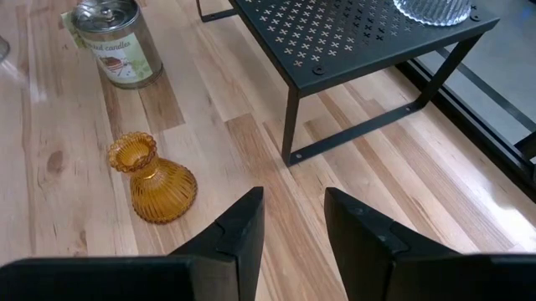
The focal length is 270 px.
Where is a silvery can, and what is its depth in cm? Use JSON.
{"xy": [109, 22], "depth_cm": 30.7}
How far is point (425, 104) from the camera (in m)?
0.360
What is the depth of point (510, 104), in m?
1.446
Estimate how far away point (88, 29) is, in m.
0.297
